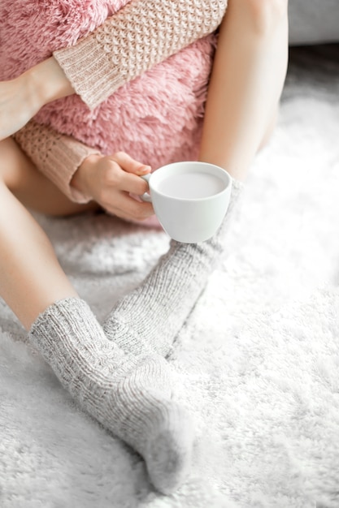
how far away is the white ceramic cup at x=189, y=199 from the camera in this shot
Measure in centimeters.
About 117.7 cm
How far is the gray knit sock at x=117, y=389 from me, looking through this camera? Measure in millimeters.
About 1173 mm
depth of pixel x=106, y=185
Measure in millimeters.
About 1323 mm
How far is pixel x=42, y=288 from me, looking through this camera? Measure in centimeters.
About 125.2 cm
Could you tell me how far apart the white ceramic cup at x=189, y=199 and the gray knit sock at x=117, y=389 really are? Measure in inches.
About 9.5 in
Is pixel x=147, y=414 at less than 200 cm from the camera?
Yep
